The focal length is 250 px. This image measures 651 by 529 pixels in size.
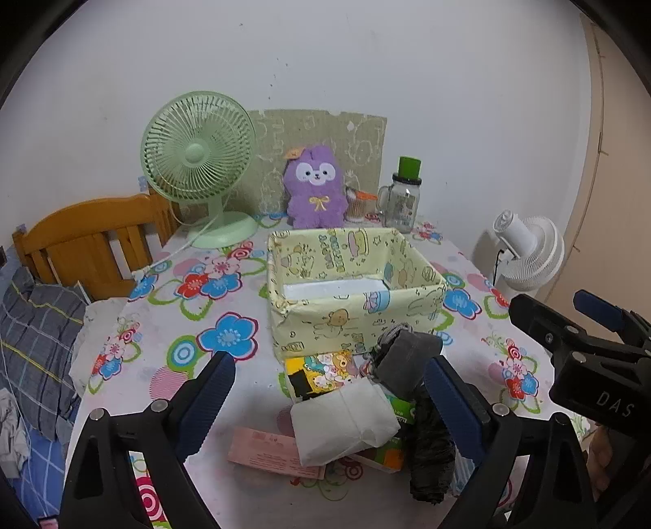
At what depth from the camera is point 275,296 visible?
0.232 m

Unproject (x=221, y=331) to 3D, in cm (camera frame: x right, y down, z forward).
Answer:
(-14.6, 6.3, 31.6)

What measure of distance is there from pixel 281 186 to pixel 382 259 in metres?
0.379

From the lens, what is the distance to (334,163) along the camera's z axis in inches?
21.85

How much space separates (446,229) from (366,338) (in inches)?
26.29

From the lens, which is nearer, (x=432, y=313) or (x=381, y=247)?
(x=432, y=313)

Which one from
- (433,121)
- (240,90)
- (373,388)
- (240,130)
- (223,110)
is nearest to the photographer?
(373,388)

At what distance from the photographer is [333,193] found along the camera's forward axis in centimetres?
54.1

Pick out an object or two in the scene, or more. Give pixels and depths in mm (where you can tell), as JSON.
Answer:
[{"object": "box", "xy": [357, 292]}, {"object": "white pack", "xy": [346, 423], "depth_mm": 184}]

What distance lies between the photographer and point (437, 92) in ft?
1.640

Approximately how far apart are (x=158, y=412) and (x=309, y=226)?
1.697ft

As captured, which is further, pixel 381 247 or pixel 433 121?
pixel 433 121

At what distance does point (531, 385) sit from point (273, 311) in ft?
1.204

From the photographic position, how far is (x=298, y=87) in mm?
467

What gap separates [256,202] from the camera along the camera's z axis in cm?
63.4

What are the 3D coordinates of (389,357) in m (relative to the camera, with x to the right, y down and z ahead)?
(0.064, 0.075, 0.248)

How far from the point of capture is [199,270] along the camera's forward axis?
426mm

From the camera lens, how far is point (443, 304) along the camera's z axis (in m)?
0.387
